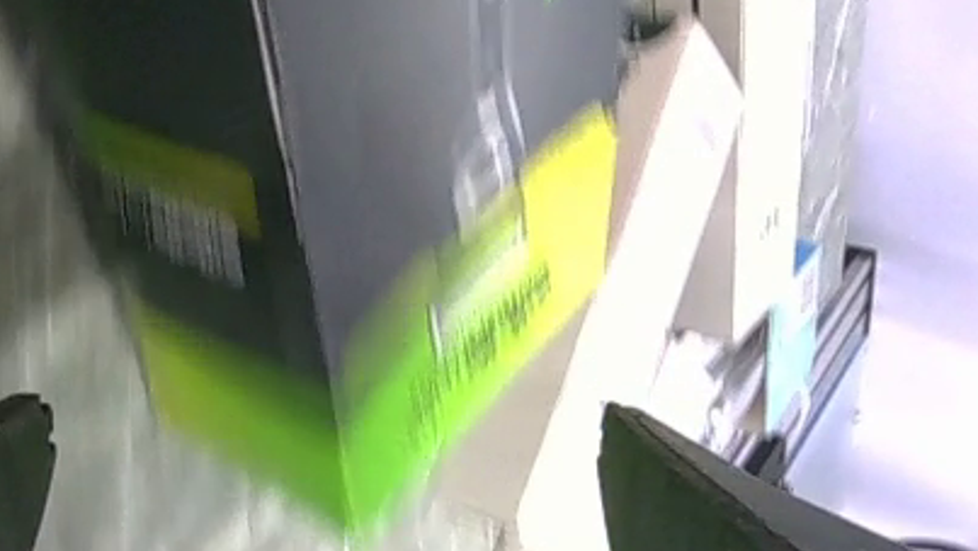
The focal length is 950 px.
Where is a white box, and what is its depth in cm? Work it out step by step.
Pixel: (522, 467)
Opposite edges: (512, 529), (725, 66)
Apparent span = √((725 − 512)² + (529 − 66)²) = 510 px
Real span ≈ 16.4 cm
Depth = focal length × real span / apparent span = 950 × 16.4 / 510 = 30.5 cm
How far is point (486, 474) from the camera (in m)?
0.286
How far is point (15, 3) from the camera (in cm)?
15.9
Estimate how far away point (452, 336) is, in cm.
17.8
